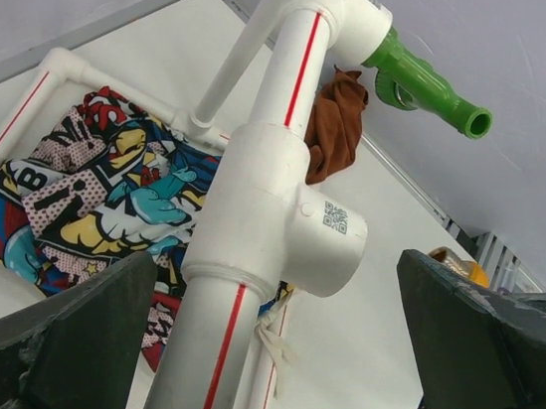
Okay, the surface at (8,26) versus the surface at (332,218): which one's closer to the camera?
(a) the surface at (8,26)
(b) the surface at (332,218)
(b)
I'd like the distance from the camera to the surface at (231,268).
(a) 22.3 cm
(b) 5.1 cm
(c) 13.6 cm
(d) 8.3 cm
(c)
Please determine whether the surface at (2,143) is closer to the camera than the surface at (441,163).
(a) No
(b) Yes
(b)
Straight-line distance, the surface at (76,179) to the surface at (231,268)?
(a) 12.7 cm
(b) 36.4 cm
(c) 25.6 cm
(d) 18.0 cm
(b)
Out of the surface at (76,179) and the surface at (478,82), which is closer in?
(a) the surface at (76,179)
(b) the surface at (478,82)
(a)
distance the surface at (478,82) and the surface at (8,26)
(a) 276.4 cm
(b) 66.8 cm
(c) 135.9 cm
(b)
